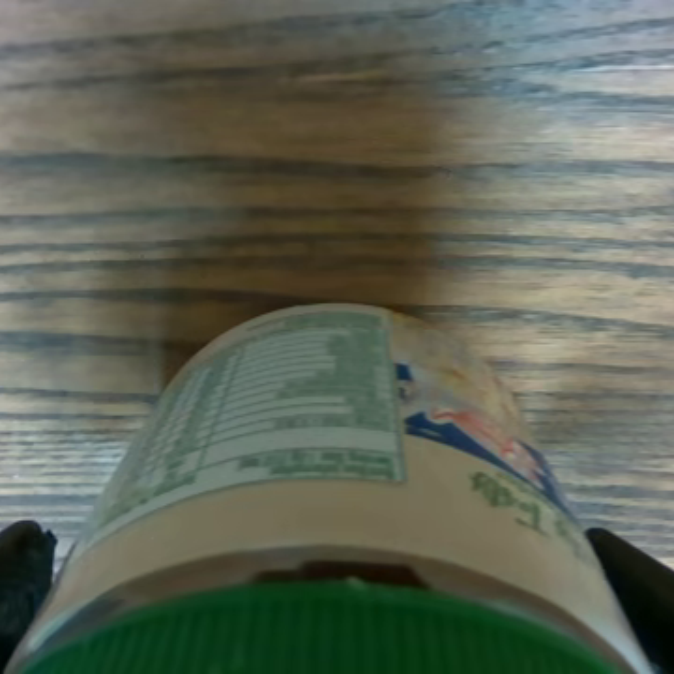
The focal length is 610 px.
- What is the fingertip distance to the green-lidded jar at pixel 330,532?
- The gap from the gripper tips to the green-lidded jar at pixel 330,532 is around 4.3cm.
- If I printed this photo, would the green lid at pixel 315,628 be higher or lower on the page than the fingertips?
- The green lid at pixel 315,628 is lower in the photo.
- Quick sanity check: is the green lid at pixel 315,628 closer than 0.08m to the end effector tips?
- Yes
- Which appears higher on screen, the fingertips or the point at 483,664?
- The fingertips are higher in the picture.
